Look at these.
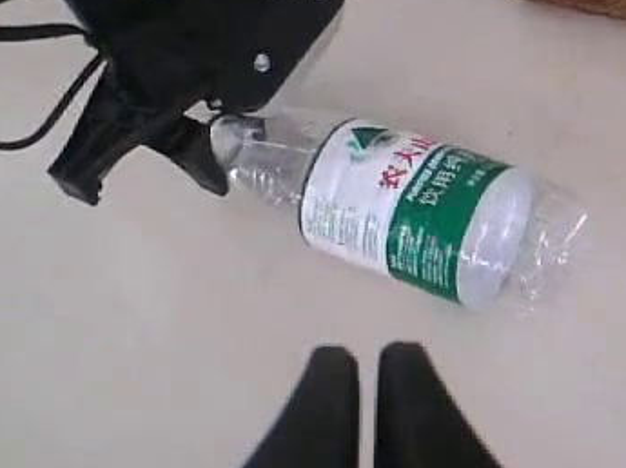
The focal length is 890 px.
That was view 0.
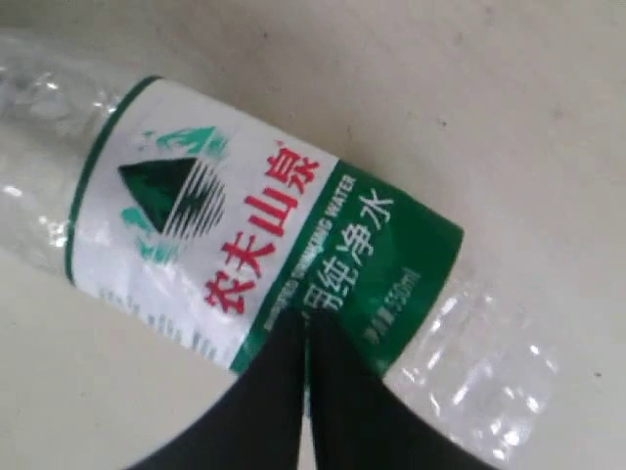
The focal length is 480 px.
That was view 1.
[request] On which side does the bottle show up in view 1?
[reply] left
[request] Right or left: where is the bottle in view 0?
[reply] right
